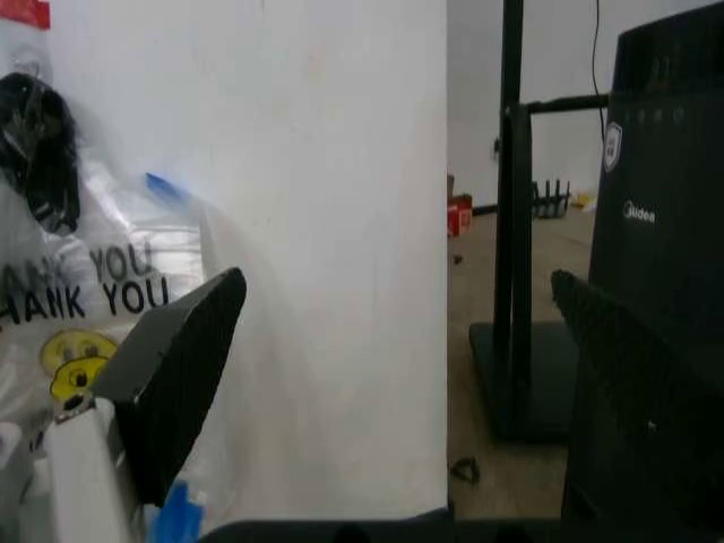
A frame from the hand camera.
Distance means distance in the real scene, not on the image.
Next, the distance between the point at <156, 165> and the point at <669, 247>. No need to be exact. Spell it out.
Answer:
fifty-eight centimetres
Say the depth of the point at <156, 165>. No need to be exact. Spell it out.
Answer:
forty-five centimetres
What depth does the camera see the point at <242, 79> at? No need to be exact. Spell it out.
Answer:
forty-six centimetres
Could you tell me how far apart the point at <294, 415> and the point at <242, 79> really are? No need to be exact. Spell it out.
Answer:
thirty-six centimetres
